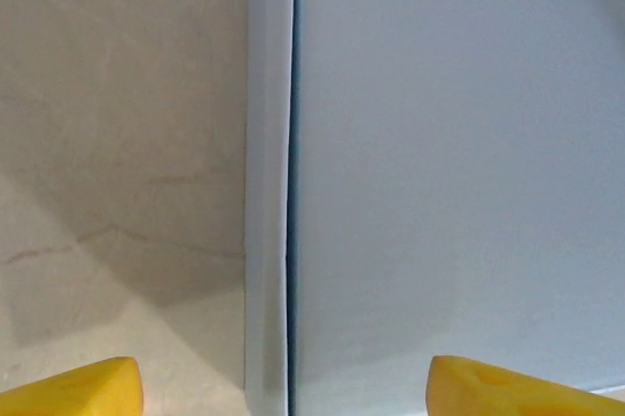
What is the distance between the camera and the box located at (x=451, y=164)? A rough figure will do.
=> Approx. 126 mm.
To point the jaws dead-on at the box located at (x=451, y=164), how much should they move horizontally and vertically in the tool frame? A rough figure will do.
=> 47 mm right, then 29 mm up.
